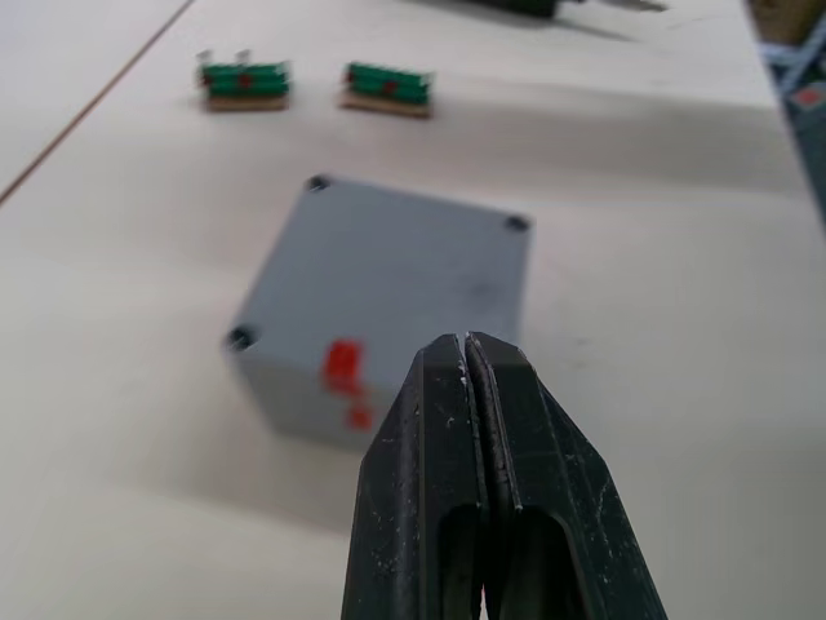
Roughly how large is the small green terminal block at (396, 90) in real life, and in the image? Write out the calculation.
Actual size ≈ 4.8 cm
Edge pixels: (345, 83), (429, 95)
Size in the image = √((429 − 345)² + (95 − 83)²) = 85 px
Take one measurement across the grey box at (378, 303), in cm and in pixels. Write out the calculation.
Actual size ≈ 8.3 cm
Edge pixels: (350, 447), (401, 193)
Size in the image = √((401 − 350)² + (447 − 193)²) = 259 px
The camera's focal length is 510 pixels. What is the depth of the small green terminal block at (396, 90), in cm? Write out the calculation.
Depth = focal length × actual size / size in the image = 510 × 4.8 / 85 = 28.8 cm
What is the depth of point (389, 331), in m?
0.135
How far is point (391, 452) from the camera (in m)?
0.067
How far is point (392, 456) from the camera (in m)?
0.066
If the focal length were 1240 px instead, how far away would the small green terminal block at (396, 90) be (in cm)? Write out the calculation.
Depth = focal length × actual size / size in the image = 1240 × 4.8 / 85 = 70.0 cm
